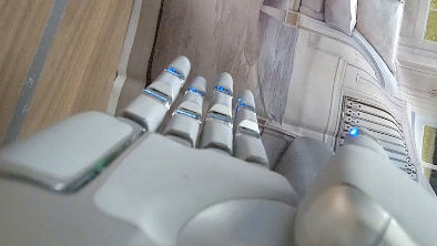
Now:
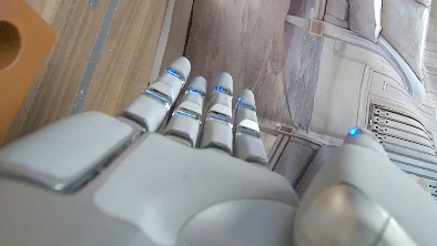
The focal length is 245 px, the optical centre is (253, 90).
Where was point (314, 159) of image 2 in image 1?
[287, 150]
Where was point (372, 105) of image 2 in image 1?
[344, 98]
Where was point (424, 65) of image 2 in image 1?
[397, 59]
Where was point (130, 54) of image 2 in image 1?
[92, 41]
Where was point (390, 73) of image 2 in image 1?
[364, 66]
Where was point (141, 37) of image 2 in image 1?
[105, 23]
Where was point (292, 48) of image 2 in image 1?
[267, 39]
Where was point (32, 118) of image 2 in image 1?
out of view
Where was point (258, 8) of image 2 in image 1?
out of view
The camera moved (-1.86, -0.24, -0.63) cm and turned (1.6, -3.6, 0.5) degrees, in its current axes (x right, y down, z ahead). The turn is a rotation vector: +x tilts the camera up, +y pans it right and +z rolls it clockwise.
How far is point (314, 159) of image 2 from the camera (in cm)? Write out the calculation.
Same point in image 1: (287, 150)
Lens distortion: small, but non-square pixels can throw off triangulation
Depth ≈ 42.5 cm
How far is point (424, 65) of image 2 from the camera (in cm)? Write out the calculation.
Same point in image 1: (397, 59)
Lens distortion: small
Without the rotation = (397, 59) rotated by (-1.6, 3.6, -0.5) degrees = (418, 63)
Disparity in x = 418 − 424 = -6 px, too small to triangulate
Depth ≈ 59.4 cm
